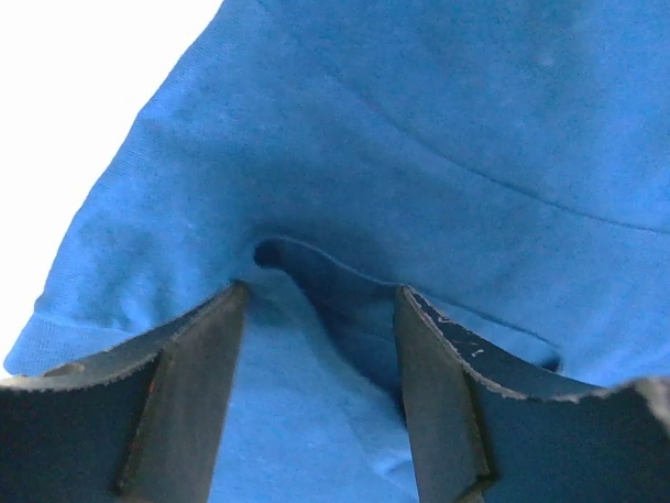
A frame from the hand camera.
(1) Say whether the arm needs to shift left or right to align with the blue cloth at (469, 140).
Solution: Right.
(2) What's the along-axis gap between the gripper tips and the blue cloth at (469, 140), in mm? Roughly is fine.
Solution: About 26 mm.
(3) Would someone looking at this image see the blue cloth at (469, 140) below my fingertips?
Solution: No.
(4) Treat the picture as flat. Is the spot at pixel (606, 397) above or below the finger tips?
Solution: Below.
